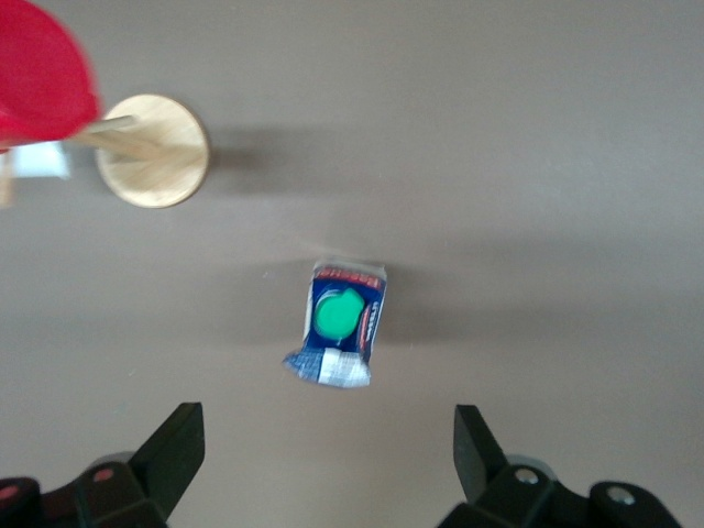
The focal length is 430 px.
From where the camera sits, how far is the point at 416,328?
0.51 metres

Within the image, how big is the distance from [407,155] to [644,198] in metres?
0.28

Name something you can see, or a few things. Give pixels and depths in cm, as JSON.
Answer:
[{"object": "milk", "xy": [340, 321], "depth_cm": 31.4}]

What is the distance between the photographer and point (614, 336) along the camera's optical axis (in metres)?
0.51

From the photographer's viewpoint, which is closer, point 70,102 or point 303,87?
point 70,102

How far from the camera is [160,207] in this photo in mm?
485

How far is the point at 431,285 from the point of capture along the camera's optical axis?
50.2 cm

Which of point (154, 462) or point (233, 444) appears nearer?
point (154, 462)

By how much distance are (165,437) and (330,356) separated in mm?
194

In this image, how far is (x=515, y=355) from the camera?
20.22 inches

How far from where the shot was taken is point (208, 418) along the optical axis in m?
0.53

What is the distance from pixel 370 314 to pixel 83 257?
37.8 centimetres

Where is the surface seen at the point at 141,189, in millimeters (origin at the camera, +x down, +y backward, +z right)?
(-89, -480, -242)

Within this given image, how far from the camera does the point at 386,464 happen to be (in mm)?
534

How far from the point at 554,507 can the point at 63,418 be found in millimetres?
612

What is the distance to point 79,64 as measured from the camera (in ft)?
0.74

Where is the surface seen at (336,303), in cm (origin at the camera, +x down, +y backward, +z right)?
(2.5, -31.3, -1.4)

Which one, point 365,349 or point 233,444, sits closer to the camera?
point 365,349
